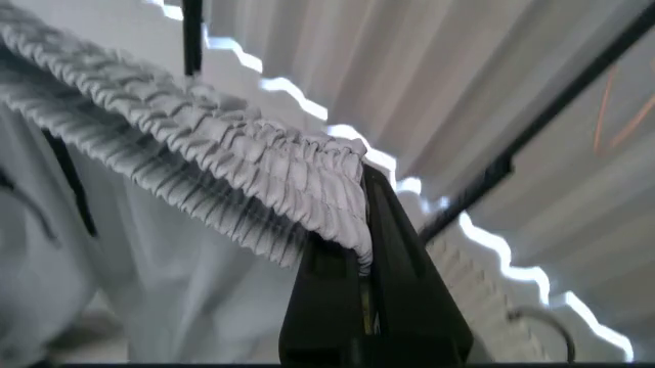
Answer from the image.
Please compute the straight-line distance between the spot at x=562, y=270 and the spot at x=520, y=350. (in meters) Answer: Approximately 0.76 metres.
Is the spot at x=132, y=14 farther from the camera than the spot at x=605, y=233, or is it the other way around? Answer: I'd go with the spot at x=132, y=14.
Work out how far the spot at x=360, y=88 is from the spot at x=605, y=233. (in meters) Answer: About 1.02 metres apart.
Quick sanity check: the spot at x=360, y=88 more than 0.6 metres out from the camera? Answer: yes
